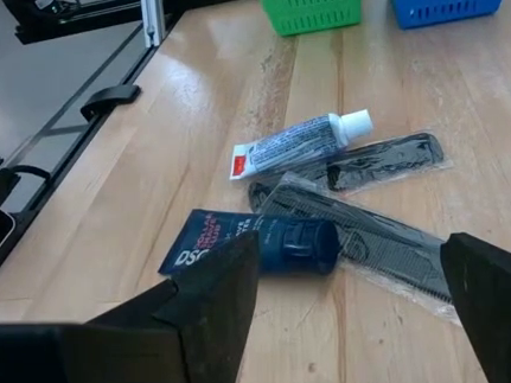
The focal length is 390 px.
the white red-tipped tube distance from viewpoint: 25.2 centimetres
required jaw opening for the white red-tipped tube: 2.6 centimetres
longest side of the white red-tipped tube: 10.0 centimetres
